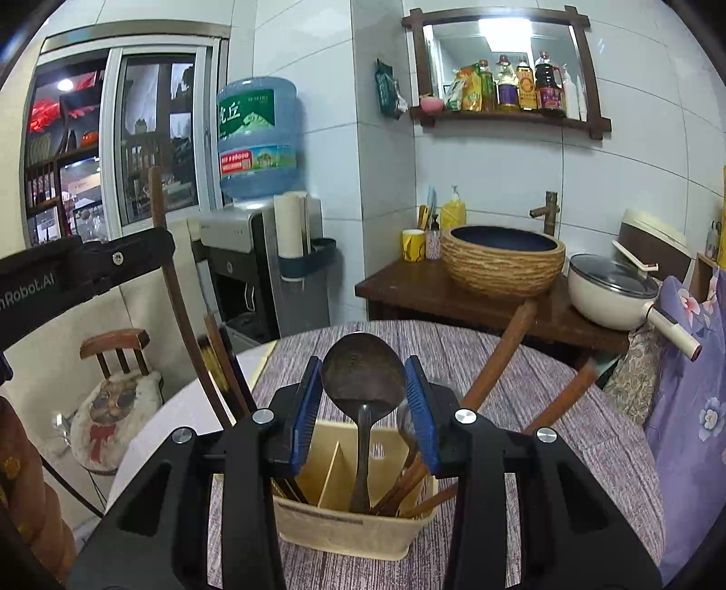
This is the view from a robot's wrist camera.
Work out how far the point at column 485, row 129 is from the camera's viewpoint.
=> Around 833 mm.
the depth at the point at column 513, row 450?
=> Around 64 mm.
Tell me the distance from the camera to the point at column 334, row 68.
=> Around 646 mm.
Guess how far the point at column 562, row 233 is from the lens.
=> Around 816 mm.
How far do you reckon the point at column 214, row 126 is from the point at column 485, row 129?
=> Around 1002 mm.
